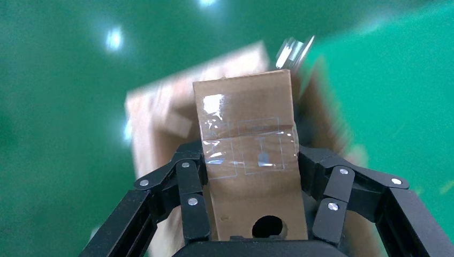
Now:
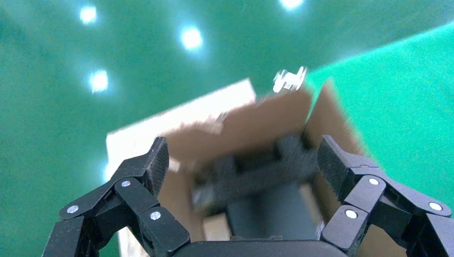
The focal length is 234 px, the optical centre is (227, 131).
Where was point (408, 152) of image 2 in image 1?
[401, 122]
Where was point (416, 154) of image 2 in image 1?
[408, 124]
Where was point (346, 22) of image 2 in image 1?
out of view
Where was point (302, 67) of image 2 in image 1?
[310, 36]
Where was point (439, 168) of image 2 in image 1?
[428, 137]
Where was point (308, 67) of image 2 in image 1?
[318, 38]
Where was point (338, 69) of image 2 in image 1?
[346, 40]
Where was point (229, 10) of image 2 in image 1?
out of view
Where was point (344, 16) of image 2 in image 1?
out of view
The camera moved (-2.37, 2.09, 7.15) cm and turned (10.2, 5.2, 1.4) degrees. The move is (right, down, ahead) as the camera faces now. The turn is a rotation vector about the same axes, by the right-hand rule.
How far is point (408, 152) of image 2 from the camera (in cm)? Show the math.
Same point in image 1: (401, 122)
Lens distortion: small
Corrected for the turn = (401, 122) rotated by (-10.2, -5.2, -1.4) degrees = (371, 159)
Parallax in x = 371 - 408 = -37 px
Pixels from centre = 371 - 227 = 144 px
Depth = (focal length * move right - pixels from centre * move ahead) / parallax = (234 * (-2.37) - 144 * 7.15) / (-37) = (-554.58 - 1029.6) / (-37) = -1584.18 / (-37) = 42.8 cm
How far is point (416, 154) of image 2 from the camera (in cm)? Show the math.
Same point in image 1: (408, 124)
Lens distortion: small
Corrected for the turn = (408, 124) rotated by (-10.2, -5.2, -1.4) degrees = (378, 161)
Parallax in x = 378 - 416 = -38 px
Pixels from centre = 378 - 227 = 151 px
Depth = (focal length * move right - pixels from centre * move ahead) / parallax = (234 * (-2.37) - 151 * 7.15) / (-38) = (-554.58 - 1079.65) / (-38) = -1634.23 / (-38) = 43.0 cm
